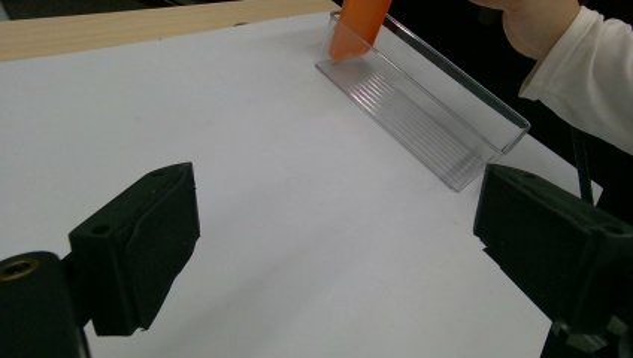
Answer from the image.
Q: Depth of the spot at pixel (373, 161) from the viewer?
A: 36.5 cm
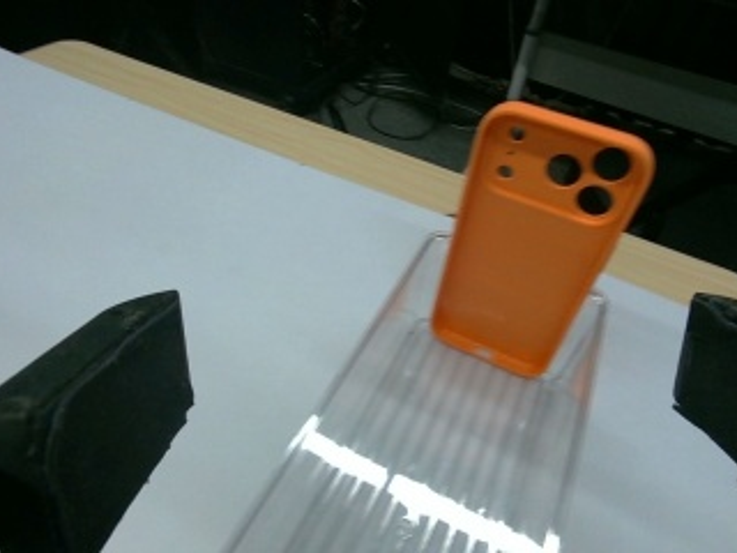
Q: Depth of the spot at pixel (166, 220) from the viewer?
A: 37.9 cm
